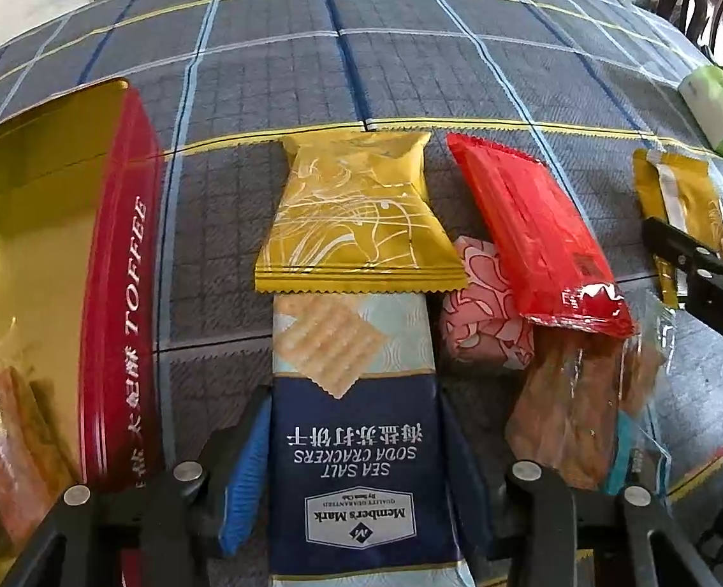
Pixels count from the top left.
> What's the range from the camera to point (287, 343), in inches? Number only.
4.8
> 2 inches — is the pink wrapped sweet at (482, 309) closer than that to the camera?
No.
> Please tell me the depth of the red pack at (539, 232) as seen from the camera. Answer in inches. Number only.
5.4
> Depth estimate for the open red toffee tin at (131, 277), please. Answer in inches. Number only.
5.0
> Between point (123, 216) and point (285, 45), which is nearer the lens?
point (123, 216)
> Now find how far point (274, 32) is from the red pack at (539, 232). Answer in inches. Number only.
9.3
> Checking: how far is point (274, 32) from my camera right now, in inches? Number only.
9.4
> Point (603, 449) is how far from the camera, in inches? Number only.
4.4
